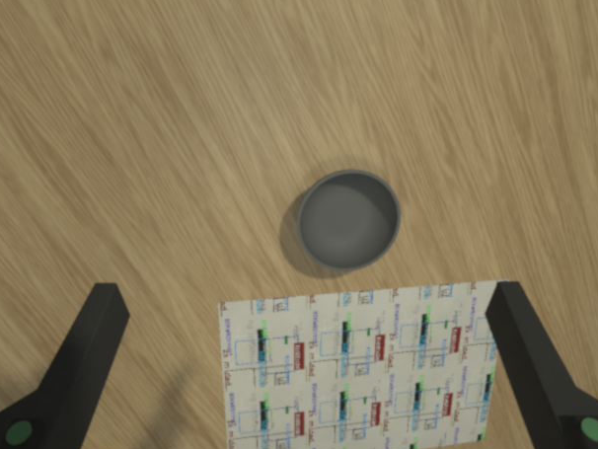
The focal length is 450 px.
Range to the point at (220, 294) (mm)? Digits only. 416
Range to the bowl located at (348, 220) (mm)? Digits only. 407
Range to the point at (413, 75) (mm)? Digits only. 377
Range to the point at (396, 256) (mm)? Digits only. 432
Range to the point at (473, 260) (mm)? Digits only. 447
Range to the point at (414, 285) (mm)? Digits only. 446
hey which is further back, the point at (582, 99) or the point at (104, 73) point at (582, 99)
How far do you reckon the point at (473, 260) is from the bowl located at (348, 220) (mm)? Digits only. 141
